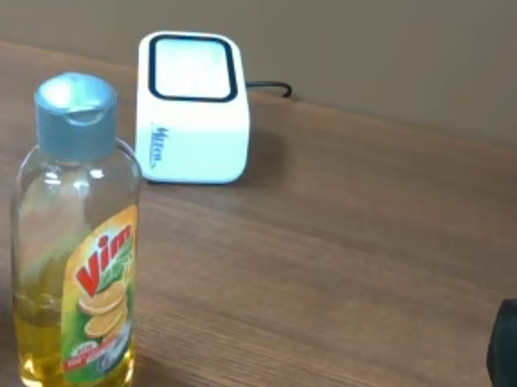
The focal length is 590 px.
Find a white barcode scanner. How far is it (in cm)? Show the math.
Location: (191, 135)
Edge pixels: (137, 105), (247, 109)
Span in pixels = √((247 - 137)² + (109 - 105)²) = 110 px
Physical span ≈ 8.6 cm
Depth = focal length · physical span / span in pixels = 590 · 8.6 / 110 = 46.1 cm
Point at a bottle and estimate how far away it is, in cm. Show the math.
Location: (80, 177)
Edge pixels: (13, 247), (134, 251)
Span in pixels = √((134 - 13)² + (251 - 247)²) = 121 px
Physical span ≈ 5.1 cm
Depth = focal length · physical span / span in pixels = 590 · 5.1 / 121 = 24.9 cm
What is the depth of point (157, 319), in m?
0.34
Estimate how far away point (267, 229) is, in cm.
42.6
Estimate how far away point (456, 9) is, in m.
0.56
